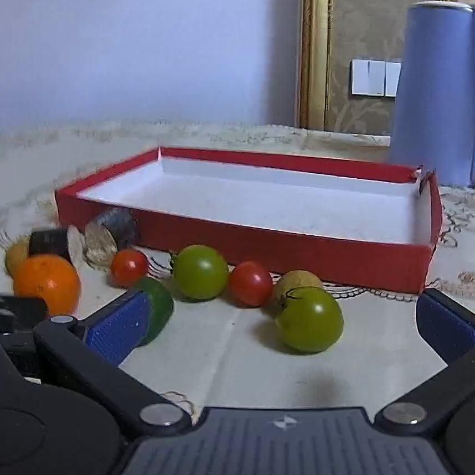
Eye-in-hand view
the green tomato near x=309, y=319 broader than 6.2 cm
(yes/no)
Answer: no
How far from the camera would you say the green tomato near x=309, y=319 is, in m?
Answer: ~0.198 m
